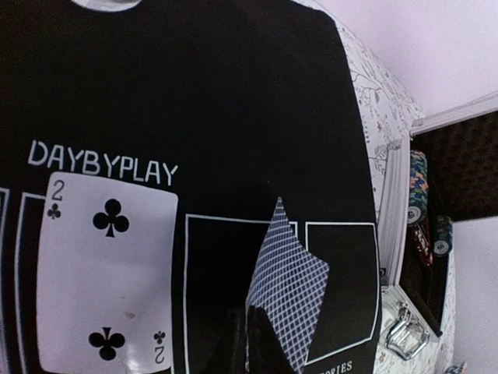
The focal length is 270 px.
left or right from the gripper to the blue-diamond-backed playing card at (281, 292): Right.
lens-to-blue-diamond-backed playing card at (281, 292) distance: 4 inches.
